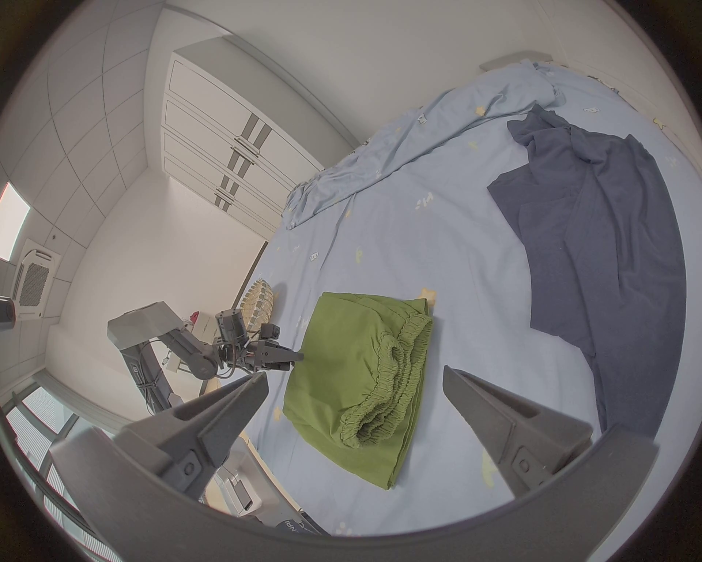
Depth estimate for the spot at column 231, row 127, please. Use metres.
Around 1.015 m.
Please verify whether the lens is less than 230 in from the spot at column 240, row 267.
yes
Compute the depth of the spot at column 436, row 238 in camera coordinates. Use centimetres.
Close to 32.9 cm.
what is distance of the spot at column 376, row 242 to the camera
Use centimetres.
I'd say 44.6 cm.
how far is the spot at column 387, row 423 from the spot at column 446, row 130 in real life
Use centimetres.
roughly 70.7 cm
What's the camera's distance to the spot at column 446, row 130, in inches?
Somewhere near 17.0 in.
